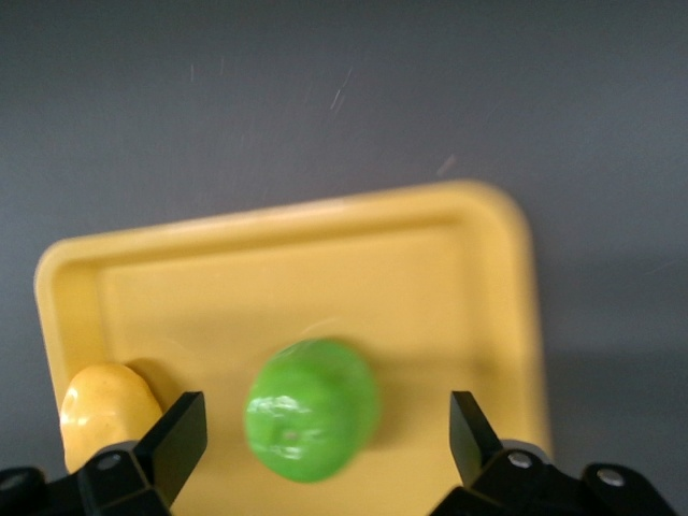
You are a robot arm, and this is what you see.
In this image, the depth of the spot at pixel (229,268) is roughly 29 cm.
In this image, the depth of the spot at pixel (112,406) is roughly 26 cm.
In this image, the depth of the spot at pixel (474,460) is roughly 12 cm.
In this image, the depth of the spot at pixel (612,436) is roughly 25 cm.
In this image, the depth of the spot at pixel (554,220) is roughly 24 cm.
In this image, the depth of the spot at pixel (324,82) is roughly 26 cm.
